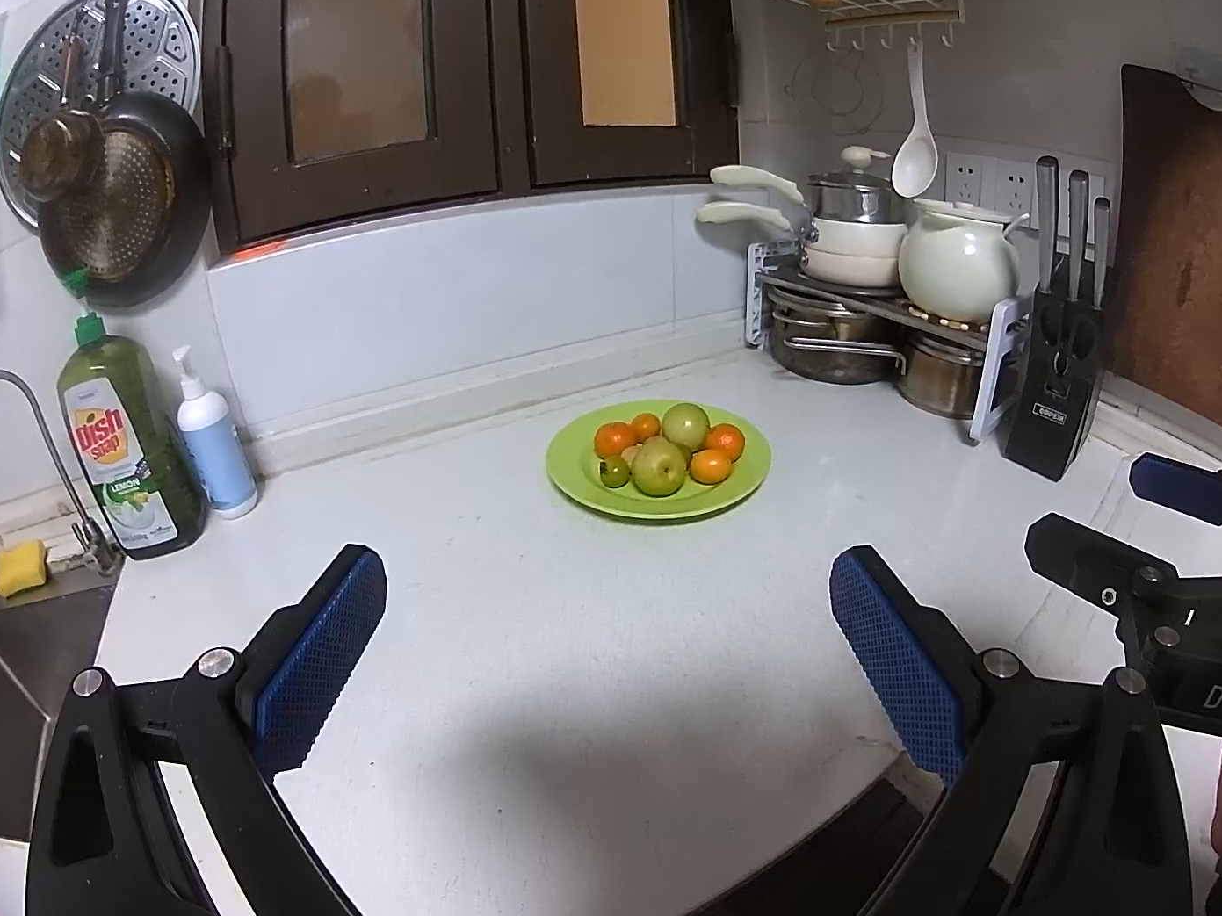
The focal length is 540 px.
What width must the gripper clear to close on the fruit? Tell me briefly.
In reality, the fruit is 4.8cm wide.

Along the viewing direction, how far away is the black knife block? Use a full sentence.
The distance between the lens and the black knife block is 43.2cm.

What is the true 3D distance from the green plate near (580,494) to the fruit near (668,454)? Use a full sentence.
distance from the green plate to the fruit is roughly 8.6cm

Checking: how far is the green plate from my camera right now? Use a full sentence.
Seen from the camera, the green plate lies at a depth of 47.6cm.

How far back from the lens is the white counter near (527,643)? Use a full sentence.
In camera coordinates, the white counter has a depth of 34.2cm.

